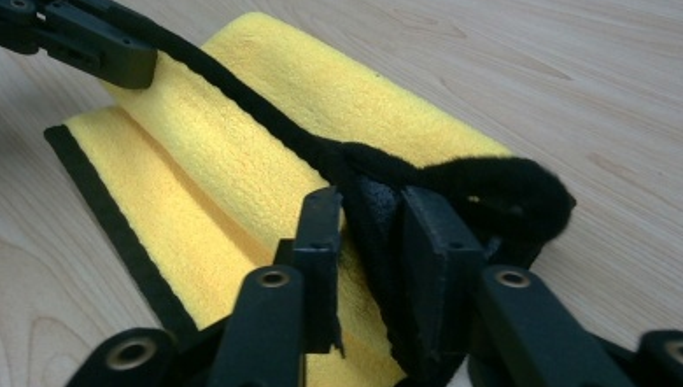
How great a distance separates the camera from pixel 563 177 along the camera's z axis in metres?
0.18

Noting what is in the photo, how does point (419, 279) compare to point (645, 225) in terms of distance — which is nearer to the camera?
point (419, 279)

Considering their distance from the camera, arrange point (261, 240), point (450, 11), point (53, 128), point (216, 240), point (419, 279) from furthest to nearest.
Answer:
point (450, 11)
point (53, 128)
point (216, 240)
point (261, 240)
point (419, 279)

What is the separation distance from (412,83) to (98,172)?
17.4 cm

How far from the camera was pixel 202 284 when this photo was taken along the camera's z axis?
5.57 inches

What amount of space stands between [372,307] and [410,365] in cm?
1.7

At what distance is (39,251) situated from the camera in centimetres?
16.8

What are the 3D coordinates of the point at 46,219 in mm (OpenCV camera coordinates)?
(-140, 13, 179)

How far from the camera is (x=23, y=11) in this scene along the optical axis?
0.14 m

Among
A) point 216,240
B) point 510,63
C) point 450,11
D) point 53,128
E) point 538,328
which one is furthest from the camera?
point 450,11

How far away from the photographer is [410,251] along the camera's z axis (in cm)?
8.9

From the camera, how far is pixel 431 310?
0.07m

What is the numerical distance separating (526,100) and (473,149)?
4.28 inches

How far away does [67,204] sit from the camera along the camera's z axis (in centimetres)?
18.4

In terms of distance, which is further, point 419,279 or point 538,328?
point 419,279

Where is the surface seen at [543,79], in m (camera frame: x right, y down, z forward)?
(0.120, -0.068, 0.225)

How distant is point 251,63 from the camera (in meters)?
0.20

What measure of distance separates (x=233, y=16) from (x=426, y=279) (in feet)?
0.93

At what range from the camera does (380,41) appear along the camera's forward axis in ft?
0.85

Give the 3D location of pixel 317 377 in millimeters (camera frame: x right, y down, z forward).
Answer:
(-6, 51, 104)

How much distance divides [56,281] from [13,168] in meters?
0.09

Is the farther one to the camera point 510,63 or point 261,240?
point 510,63

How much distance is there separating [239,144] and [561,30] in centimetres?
23.4
